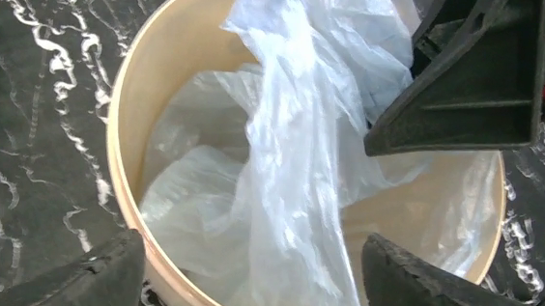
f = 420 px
Whether the tan bin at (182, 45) is to the gripper's right. (Y/N)
N
After going 8 centimetres forward, am I still short of the trash bag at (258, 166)? (Y/N)
N
How far ahead of your fingertips is the tan bin, counting only the way the gripper faces? No need to be exact. Don't use digits.
sixteen centimetres
